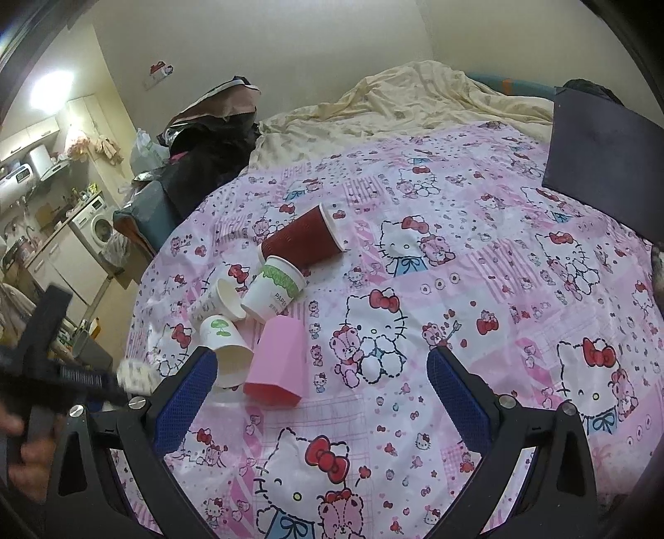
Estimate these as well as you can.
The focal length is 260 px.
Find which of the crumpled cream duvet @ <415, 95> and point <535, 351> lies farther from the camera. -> crumpled cream duvet @ <415, 95>
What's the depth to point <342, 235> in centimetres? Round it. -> 46
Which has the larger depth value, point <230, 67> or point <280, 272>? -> point <230, 67>
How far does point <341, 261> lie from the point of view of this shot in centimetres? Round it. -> 42
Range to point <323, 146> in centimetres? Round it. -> 94
